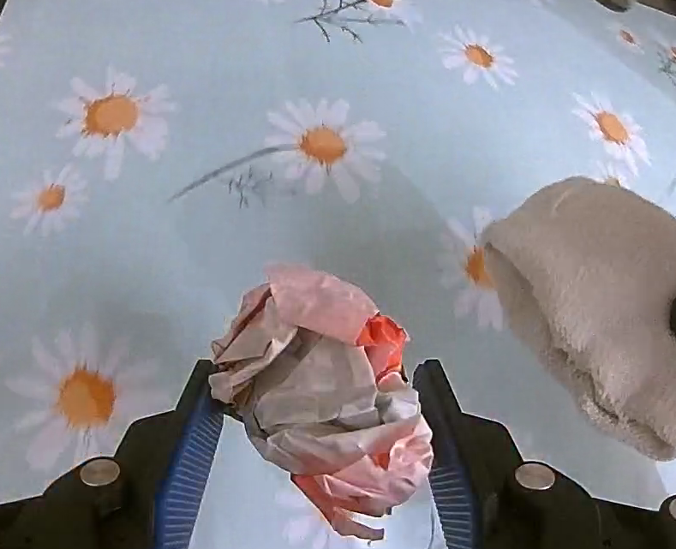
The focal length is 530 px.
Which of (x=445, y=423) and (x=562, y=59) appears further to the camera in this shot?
(x=562, y=59)

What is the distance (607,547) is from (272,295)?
7.7 cm

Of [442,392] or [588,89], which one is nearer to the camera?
[442,392]

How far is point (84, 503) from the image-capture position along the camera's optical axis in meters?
0.071

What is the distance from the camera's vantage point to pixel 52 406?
181 millimetres

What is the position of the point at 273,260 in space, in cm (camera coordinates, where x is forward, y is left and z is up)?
(22.6, 2.7, 0.6)

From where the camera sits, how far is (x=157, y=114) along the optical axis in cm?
24.1

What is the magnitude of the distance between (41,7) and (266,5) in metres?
0.140

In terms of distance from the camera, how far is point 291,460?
0.309 ft

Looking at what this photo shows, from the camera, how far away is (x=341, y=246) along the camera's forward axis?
9.27 inches

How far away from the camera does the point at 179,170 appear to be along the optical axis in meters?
0.232

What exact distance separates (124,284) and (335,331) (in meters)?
0.141

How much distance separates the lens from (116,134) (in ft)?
0.759

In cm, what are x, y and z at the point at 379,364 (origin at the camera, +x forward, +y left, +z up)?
(9.5, -0.7, -1.6)

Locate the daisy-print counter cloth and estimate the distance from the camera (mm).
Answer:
(235, 83), 259 mm

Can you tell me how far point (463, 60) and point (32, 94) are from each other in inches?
9.94

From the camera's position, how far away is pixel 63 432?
0.178 meters

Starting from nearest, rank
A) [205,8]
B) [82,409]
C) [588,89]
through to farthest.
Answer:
[82,409] < [205,8] < [588,89]
